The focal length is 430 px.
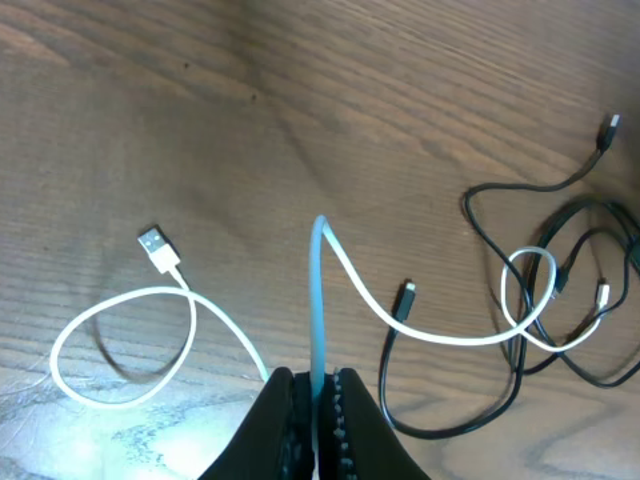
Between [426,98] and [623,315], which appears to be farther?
[623,315]

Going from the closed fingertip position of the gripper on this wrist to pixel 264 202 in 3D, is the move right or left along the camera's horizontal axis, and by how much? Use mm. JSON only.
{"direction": "left", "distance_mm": 35}

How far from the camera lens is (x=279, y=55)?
0.971ft

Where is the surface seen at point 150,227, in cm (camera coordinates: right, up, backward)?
(-10.4, 0.8, -26.5)

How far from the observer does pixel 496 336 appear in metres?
0.342

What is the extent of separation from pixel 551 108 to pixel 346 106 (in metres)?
0.193

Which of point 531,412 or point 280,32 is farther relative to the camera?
point 531,412

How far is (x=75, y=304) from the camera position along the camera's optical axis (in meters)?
0.250

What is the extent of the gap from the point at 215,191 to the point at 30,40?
13.5 cm

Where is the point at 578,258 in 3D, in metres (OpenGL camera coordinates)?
(0.225, -0.016, -0.377)

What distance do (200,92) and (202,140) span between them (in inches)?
1.23

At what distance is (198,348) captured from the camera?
0.272 m

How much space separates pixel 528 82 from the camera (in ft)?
1.202

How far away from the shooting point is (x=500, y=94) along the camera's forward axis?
0.356 m

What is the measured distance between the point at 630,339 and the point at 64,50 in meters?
0.500

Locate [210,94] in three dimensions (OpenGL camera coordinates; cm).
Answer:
(-7.1, 9.5, -28.0)

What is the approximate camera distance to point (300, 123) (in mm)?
299

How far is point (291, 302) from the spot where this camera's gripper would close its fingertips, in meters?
0.198

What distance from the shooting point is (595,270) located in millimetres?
383

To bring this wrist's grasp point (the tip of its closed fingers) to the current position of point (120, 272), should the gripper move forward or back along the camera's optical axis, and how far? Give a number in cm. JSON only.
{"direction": "forward", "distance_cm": 16.3}

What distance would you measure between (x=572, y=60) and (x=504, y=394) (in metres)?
0.296

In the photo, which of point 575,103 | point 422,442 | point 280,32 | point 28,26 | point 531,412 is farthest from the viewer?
point 575,103

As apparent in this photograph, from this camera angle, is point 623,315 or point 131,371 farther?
point 623,315

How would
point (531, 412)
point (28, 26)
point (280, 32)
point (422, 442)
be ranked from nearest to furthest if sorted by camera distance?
point (28, 26) → point (280, 32) → point (422, 442) → point (531, 412)

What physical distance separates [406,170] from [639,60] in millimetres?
282

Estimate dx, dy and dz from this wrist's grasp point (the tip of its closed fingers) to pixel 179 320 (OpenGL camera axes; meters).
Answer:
(-0.086, -0.016, -0.173)

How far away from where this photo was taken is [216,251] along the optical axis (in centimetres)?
27.8
